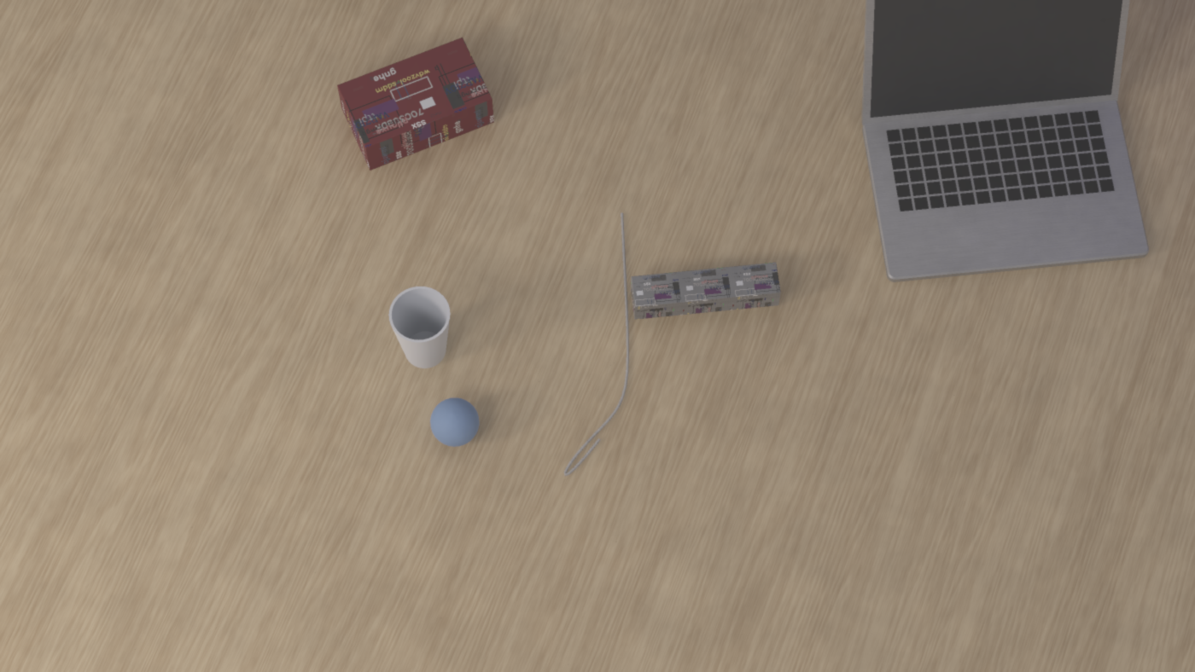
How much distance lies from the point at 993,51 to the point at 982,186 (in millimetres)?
163

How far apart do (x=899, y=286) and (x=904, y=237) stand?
62mm

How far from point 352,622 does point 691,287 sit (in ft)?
1.83

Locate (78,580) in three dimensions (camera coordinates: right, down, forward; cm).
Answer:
(-59.3, 27.9, 282.0)

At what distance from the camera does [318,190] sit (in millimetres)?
3014

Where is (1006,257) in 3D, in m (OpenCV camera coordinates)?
(0.491, -0.094, 2.965)

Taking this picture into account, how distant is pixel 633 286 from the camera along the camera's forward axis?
9.581 feet

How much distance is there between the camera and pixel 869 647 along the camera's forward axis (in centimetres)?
278.9

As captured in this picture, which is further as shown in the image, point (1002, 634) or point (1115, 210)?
point (1115, 210)

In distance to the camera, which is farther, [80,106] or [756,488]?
[80,106]

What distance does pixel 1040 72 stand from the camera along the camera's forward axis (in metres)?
3.01

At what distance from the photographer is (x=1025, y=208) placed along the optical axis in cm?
299.1

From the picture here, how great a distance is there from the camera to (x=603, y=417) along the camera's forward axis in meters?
2.90

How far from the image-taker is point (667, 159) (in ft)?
9.94

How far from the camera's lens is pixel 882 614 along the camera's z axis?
2.80 meters

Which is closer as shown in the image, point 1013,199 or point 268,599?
point 268,599

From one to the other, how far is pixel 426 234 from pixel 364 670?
1.791ft

